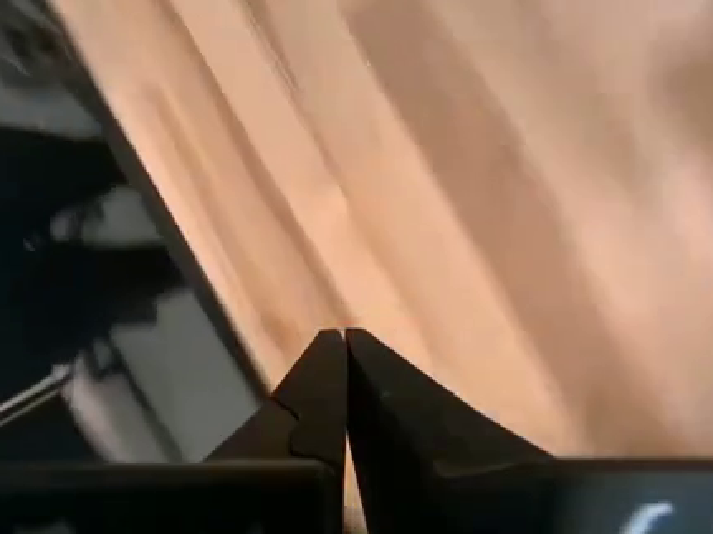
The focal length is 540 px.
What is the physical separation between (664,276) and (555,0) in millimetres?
132

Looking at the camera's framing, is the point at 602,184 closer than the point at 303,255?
Yes

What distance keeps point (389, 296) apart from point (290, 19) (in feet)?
0.549

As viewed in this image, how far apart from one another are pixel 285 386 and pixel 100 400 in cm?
217.9

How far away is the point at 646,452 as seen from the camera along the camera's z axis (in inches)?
11.47

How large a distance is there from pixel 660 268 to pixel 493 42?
12.8 centimetres

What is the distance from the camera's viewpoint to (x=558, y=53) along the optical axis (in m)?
0.244

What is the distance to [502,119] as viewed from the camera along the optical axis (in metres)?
0.263

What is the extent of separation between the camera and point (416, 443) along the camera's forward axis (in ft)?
0.209

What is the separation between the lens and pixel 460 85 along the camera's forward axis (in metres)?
0.266

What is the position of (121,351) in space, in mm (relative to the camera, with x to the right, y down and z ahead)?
(-823, 296, 1805)

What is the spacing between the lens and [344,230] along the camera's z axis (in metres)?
0.320

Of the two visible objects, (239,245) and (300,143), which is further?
(239,245)

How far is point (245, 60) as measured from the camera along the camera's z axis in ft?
1.024

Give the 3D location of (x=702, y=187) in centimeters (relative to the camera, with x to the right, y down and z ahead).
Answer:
(14.3, -3.3, 23.8)

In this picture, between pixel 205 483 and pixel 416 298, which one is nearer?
pixel 205 483

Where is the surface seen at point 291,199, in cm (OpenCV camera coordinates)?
(-4.0, -4.2, 33.0)

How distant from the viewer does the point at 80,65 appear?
0.371 m

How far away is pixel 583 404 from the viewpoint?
296mm

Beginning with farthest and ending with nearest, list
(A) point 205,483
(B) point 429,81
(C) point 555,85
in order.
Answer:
(B) point 429,81
(C) point 555,85
(A) point 205,483

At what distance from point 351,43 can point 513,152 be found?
4.00 inches

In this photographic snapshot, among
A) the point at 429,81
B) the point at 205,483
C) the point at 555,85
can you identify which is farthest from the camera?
the point at 429,81

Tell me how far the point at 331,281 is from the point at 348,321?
0.027 meters
